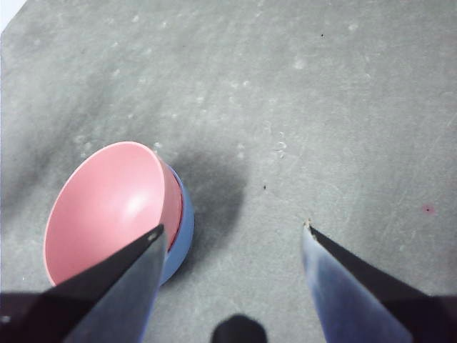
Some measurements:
How far is the red bowl seen at (108, 207) displaced sideways from the gripper fingers?
A. 14.1 cm to the left
B. 14.1 cm to the right
=> A. 14.1 cm to the left
Can you tell how far the red bowl seen at (108, 207) is from the camera?
A. 71.7 cm
B. 142.0 cm
C. 36.2 cm
D. 18.3 cm
=> C. 36.2 cm
